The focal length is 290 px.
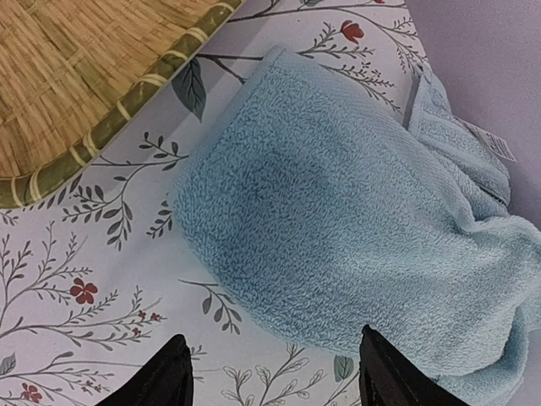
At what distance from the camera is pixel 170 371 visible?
7.4cm

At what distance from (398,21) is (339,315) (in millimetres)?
183

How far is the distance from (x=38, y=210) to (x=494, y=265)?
0.807 ft

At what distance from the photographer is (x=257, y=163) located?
4.95 inches

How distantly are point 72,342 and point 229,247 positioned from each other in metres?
0.10

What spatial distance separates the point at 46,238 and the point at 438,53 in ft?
0.86

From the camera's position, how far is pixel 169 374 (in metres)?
0.07

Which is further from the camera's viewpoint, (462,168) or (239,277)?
(462,168)

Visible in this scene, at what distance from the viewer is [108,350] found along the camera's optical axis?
118 millimetres

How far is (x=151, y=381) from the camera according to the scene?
0.204 feet

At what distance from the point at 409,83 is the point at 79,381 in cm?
26.1

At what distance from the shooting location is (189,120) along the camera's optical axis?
12.6cm

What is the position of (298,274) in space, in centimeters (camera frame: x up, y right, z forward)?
(-3.3, 1.2, 12.6)

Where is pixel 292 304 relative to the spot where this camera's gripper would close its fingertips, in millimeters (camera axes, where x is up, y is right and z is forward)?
(6, 8, 31)

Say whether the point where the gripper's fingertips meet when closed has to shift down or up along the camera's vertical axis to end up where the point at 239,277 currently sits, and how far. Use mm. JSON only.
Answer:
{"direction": "up", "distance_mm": 19}

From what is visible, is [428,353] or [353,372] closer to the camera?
[428,353]

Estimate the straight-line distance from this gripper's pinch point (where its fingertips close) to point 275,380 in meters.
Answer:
0.07

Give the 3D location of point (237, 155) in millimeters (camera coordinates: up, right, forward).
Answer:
(20, -15, 123)

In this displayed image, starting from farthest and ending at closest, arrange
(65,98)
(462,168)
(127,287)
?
(462,168) → (127,287) → (65,98)

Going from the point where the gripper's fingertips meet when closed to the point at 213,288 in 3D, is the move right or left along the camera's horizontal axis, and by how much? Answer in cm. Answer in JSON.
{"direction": "left", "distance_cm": 2.9}

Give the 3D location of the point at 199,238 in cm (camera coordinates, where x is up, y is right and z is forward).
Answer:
(-1.6, -3.0, 11.8)

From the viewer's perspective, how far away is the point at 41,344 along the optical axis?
0.354 ft

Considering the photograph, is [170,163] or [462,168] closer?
[170,163]

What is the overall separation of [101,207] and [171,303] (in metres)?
0.06

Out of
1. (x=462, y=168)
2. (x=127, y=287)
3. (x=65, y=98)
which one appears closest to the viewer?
(x=65, y=98)

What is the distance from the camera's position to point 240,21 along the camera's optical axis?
0.426ft

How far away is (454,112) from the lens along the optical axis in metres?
0.17
